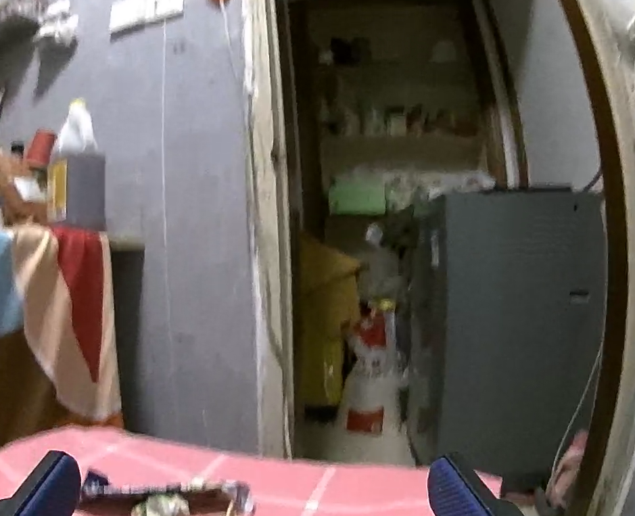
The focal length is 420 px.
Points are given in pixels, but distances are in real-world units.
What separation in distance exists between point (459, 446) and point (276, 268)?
28.14 inches

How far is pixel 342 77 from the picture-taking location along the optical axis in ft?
6.403

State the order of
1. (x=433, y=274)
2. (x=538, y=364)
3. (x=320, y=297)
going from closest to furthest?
(x=538, y=364)
(x=433, y=274)
(x=320, y=297)

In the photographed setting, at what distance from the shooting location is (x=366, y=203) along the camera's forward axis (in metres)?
1.785

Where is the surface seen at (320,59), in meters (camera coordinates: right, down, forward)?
(0.049, -1.022, 1.963)

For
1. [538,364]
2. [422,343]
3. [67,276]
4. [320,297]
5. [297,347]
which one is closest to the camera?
[67,276]

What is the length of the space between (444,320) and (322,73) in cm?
146.4

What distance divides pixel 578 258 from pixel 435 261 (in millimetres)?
413

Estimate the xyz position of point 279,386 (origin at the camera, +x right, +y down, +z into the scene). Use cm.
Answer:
(-6.3, 22.1, 69.2)

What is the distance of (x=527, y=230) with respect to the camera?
0.974 metres

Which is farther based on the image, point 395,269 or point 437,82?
point 437,82

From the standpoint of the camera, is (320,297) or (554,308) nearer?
(554,308)

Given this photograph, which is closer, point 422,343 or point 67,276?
point 67,276

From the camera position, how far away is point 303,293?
1609 millimetres

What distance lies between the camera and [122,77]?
0.717m

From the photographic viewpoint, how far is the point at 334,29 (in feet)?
6.439

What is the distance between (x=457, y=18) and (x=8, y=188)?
7.085 feet

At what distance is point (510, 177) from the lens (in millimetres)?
1741

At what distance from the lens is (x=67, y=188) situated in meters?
0.544

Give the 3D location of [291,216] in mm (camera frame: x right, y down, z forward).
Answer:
(-46, -75, 754)

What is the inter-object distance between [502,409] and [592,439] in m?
0.299

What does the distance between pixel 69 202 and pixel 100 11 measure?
523 mm

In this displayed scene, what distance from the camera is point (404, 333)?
1584 millimetres
